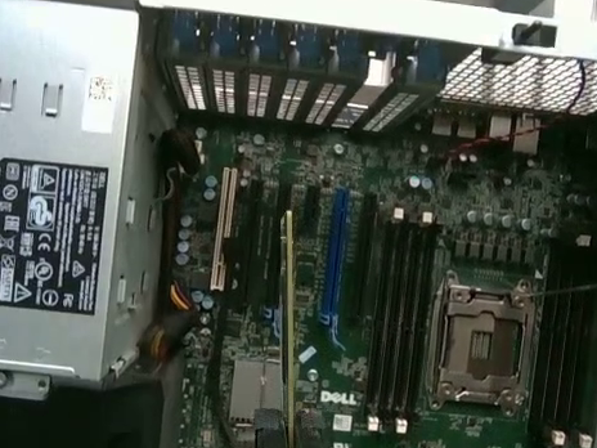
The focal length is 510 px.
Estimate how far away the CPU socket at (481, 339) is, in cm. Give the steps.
True size ≈ 8.2 cm
Edges: (476, 402), (486, 290)
Size in the image = √((486 - 476)² + (402 - 290)²) = 112 px
Distance from the camera = focal length × true size / size in the image = 510 × 8.2 / 112 = 37.3 cm
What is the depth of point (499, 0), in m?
0.38
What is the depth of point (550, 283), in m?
0.38
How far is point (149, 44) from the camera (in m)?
0.24
